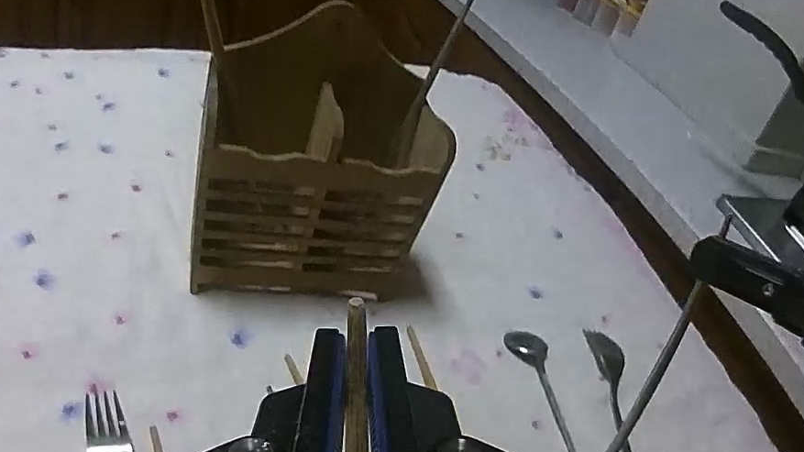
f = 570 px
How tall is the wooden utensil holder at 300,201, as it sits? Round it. Roughly 16 cm.
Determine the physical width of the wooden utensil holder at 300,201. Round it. Roughly 15 cm.
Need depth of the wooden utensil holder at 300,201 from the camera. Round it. Roughly 33 cm.
